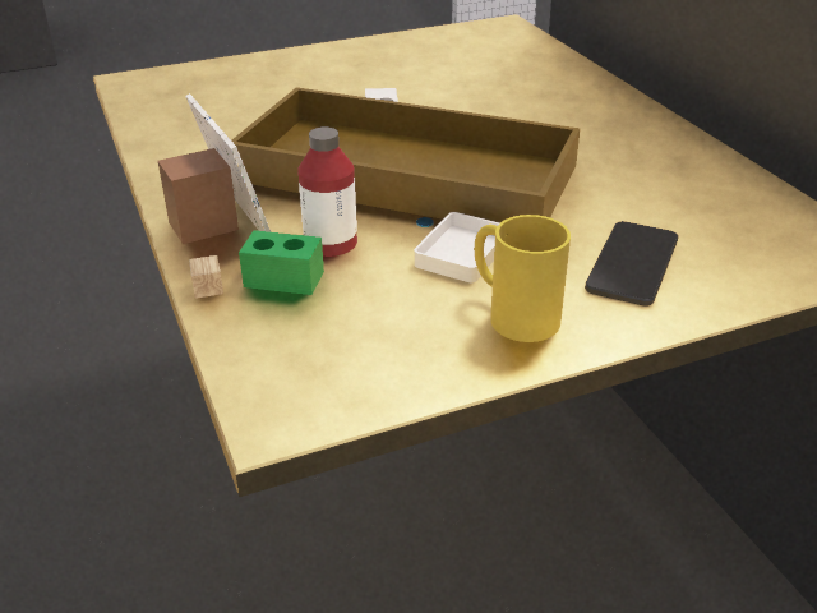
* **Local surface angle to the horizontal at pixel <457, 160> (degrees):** 0
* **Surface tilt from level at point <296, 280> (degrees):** 90
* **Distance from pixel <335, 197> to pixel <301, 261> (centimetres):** 8.5
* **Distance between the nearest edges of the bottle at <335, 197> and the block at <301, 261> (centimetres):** 2.9
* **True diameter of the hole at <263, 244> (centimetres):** 2.2
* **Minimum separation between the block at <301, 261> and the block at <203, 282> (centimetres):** 2.1
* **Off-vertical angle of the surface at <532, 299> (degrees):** 0
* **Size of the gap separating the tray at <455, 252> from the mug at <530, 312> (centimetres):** 2.2
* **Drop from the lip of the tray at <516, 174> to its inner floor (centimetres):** 4.3
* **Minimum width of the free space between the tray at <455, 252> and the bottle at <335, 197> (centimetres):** 7.3
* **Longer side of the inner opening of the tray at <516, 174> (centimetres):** 37.4
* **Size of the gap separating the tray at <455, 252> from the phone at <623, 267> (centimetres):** 10.0
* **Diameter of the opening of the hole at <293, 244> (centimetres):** 2.2
